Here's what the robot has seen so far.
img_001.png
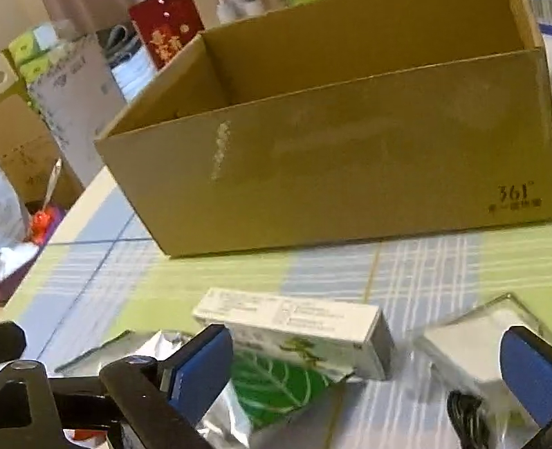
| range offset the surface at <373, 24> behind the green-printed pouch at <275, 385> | 20.1 cm |
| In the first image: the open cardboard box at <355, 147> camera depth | 31.9 cm |
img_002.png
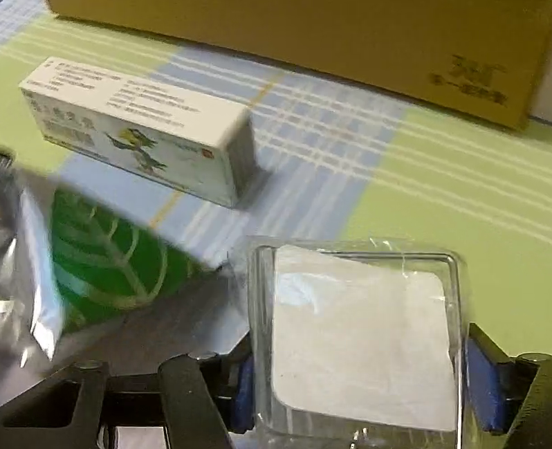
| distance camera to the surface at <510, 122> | 22.7 cm |
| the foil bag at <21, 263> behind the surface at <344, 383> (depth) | 4.1 cm |
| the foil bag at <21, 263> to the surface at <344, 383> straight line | 10.7 cm |
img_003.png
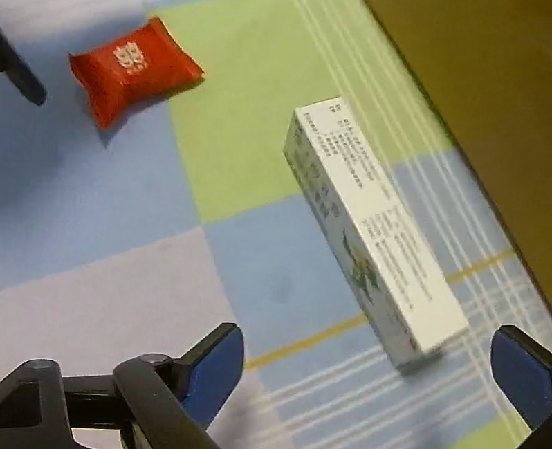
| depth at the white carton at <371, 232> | 20.3 cm |
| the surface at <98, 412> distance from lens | 8.0 cm |
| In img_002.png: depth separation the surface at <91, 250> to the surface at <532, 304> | 2.4 cm |
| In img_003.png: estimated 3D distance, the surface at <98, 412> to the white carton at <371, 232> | 14.4 cm |
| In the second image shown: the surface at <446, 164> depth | 22.5 cm |
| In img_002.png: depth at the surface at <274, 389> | 10.8 cm |
